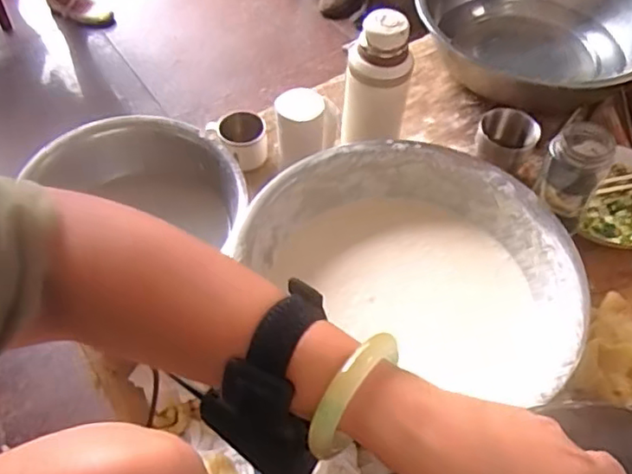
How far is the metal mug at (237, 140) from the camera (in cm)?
82.8
